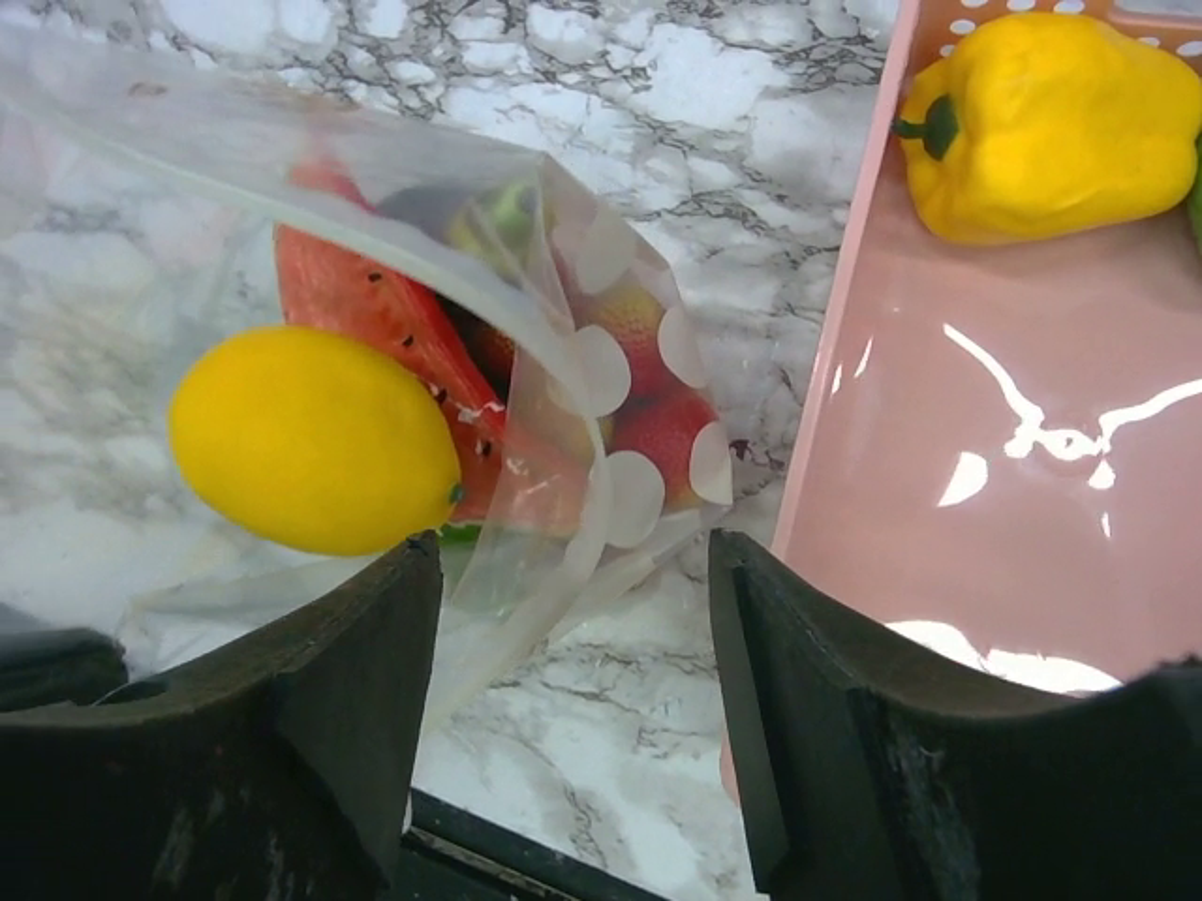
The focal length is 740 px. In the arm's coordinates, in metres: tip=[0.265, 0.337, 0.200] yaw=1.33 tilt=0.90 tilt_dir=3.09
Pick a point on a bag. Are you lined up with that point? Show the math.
Bag: pixel (547, 545)
Spot straight below the gripper: (654, 520)
Error right in the picture ≈ -0.025 m
Error up in the picture ≈ -0.005 m
Picture right, in the arm's axes = (cos(yaw), sin(yaw)) = (cos(1.33), sin(1.33)) = (0.238, 0.971)
Picture up, in the arm's axes = (-sin(yaw), cos(yaw)) = (-0.971, 0.238)
Move = error right * picture right + error up * picture up = -0.025 * (0.238, 0.971) + (-0.005) * (-0.971, 0.238) = (-0.001, -0.025) m
Target = tip + move = (0.265, 0.337) + (-0.001, -0.025) = (0.264, 0.312) m
Length of the move = sqrt((-0.001)^2 + (-0.025)^2) = 0.025 m
Lined up (within 0.02 m)? 0.025 >= 0.02, so no
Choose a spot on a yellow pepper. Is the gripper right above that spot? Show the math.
Yellow pepper: pixel (1052, 122)
Spot straight below the gripper: (654, 520)
Error right in the picture ≈ 0.125 m
Error up in the picture ≈ 0.122 m
Picture right, in the arm's axes = (cos(yaw), sin(yaw)) = (cos(1.33), sin(1.33)) = (0.238, 0.971)
Picture up, in the arm's axes = (-sin(yaw), cos(yaw)) = (-0.971, 0.238)
Move = error right * picture right + error up * picture up = 0.125 * (0.238, 0.971) + 0.122 * (-0.971, 0.238) = (-0.089, 0.150) m
Target = tip + move = (0.265, 0.337) + (-0.089, 0.150) = (0.176, 0.487) m
Length of the move = sqrt((-0.089)^2 + 0.150^2) = 0.174 m
Lined up (within 0.02 m)? 0.174 >= 0.02, so no
